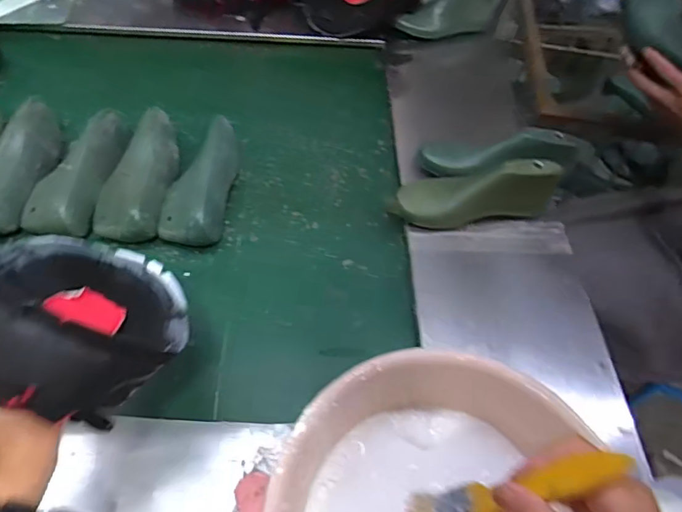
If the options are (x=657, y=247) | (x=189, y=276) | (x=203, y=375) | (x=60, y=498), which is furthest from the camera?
(x=657, y=247)

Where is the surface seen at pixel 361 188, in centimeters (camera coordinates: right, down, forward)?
(3.4, -11.2, 79.3)

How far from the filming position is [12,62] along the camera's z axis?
90.8cm

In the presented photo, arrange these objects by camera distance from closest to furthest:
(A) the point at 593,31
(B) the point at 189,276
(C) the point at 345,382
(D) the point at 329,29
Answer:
(C) the point at 345,382 < (B) the point at 189,276 < (D) the point at 329,29 < (A) the point at 593,31

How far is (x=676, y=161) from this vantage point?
1.053m

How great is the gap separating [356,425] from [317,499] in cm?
7.9

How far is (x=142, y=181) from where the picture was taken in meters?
0.712

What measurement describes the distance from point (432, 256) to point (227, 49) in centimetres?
59.0

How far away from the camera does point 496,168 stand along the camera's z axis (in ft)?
2.270

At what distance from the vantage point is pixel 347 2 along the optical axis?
975 mm

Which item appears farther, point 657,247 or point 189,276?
point 657,247

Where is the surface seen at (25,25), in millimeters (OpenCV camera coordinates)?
(-639, -467, 971)

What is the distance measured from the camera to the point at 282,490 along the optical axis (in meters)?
0.398

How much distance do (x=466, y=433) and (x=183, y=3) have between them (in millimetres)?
1012

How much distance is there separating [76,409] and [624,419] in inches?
23.21

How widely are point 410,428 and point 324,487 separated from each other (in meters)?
0.106

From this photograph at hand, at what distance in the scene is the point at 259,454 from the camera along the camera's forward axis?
1.696 feet

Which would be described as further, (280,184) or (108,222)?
(280,184)

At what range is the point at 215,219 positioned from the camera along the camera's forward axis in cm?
70.6

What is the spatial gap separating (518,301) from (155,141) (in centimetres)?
58.7

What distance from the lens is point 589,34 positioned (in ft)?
4.724

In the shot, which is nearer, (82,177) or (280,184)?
(82,177)

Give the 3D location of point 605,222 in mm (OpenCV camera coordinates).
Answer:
(501, -63, 909)
